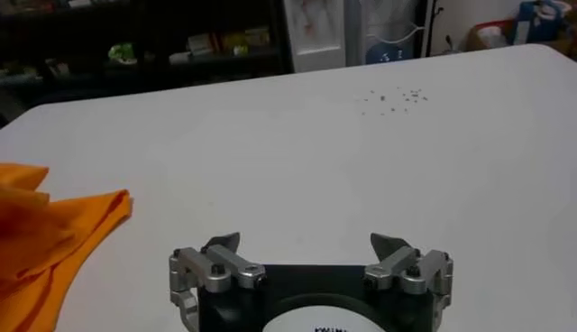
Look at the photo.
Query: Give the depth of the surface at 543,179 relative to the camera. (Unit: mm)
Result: Its depth is about 338 mm.
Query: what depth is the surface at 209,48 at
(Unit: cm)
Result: Around 188.8 cm.
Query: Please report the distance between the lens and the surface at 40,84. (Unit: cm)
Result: About 195.7 cm from the camera.
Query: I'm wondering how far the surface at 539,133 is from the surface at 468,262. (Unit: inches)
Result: Around 9.6 in.
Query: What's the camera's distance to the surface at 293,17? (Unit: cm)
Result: 153.1 cm or so.
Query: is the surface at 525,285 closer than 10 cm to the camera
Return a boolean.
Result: false
